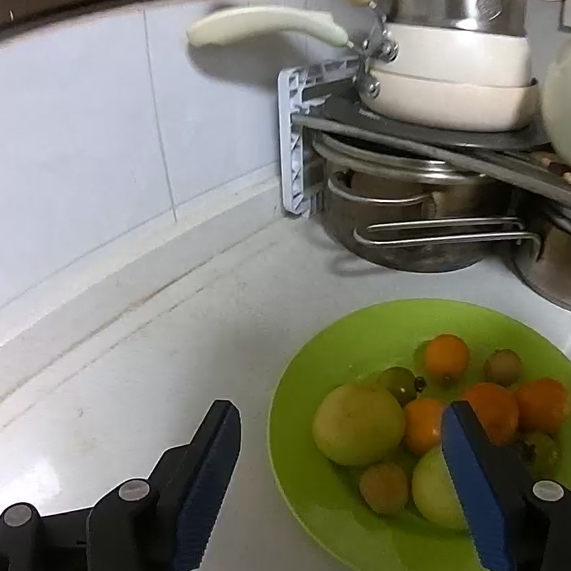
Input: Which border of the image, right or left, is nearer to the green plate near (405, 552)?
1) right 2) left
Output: 1
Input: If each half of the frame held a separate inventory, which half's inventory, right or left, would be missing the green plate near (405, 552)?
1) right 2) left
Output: 2
